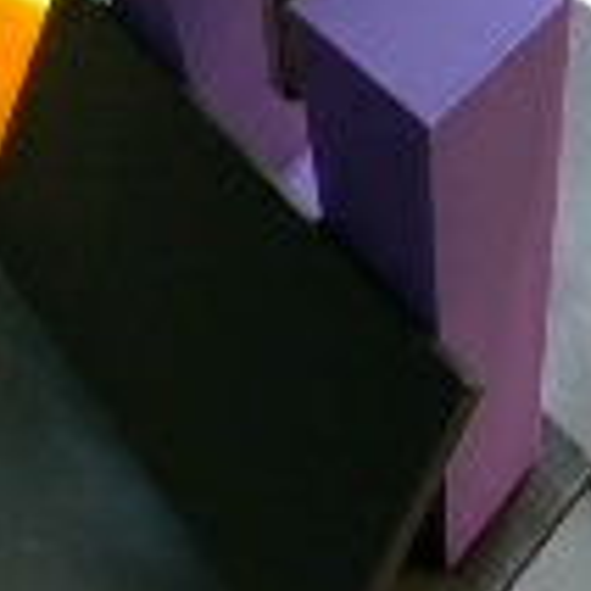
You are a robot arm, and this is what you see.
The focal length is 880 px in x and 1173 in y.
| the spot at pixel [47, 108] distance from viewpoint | 8 in. |
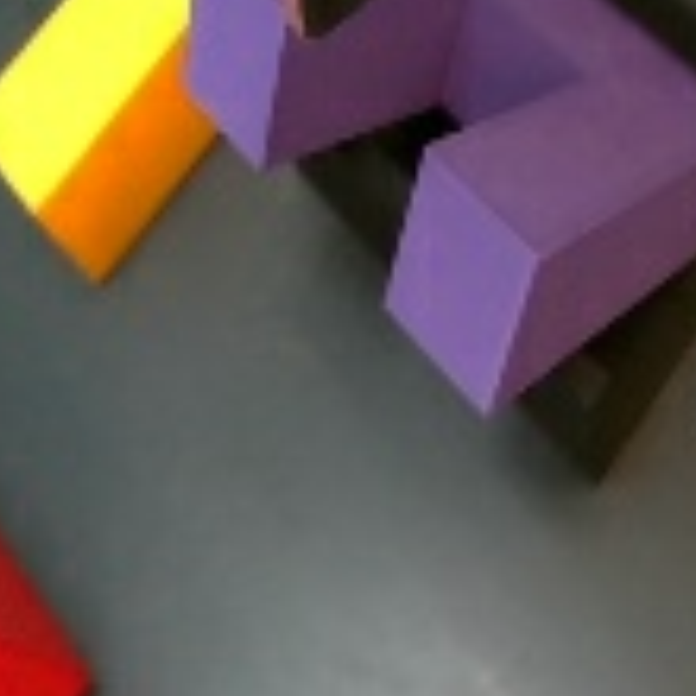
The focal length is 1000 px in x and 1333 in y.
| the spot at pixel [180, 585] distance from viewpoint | 11 in. |
